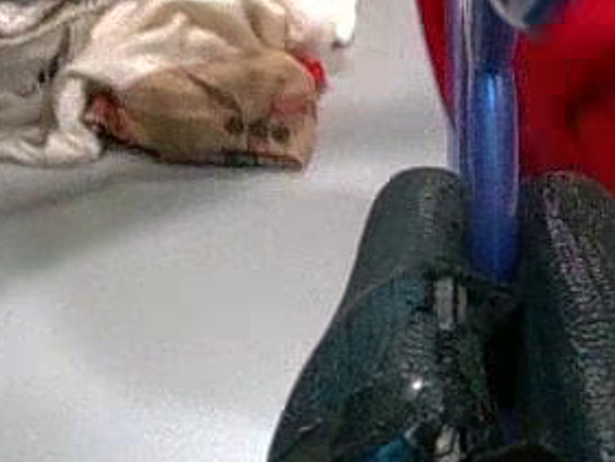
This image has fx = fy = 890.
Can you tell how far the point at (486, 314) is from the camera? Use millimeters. 69 millimeters.
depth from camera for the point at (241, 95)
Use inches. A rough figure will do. 21 inches.
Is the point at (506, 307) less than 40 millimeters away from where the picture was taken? Nope.
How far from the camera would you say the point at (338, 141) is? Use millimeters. 543 millimeters.
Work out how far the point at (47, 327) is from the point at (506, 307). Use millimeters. 349 millimeters.
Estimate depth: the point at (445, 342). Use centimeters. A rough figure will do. 7 centimeters.
